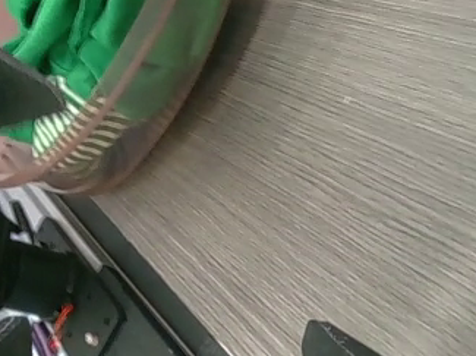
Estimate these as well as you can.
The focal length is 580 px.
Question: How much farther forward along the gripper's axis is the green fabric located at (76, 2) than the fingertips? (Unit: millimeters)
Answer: About 320 millimeters

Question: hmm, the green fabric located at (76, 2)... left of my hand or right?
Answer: Left

